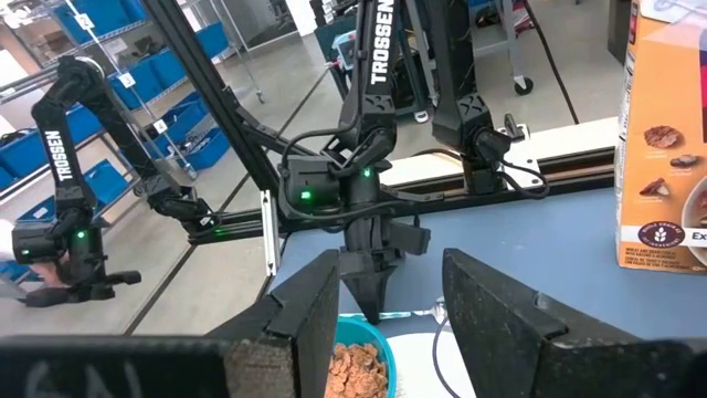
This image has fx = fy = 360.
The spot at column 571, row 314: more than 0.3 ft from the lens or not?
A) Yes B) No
B)

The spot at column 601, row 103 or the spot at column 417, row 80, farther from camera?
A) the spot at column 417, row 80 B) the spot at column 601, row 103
A)

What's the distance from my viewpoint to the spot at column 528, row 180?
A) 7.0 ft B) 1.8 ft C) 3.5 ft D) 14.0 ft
B)

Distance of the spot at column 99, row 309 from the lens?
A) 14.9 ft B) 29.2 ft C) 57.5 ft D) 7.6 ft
D)

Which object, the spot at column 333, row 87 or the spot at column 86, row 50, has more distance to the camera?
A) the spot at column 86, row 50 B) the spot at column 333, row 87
B)

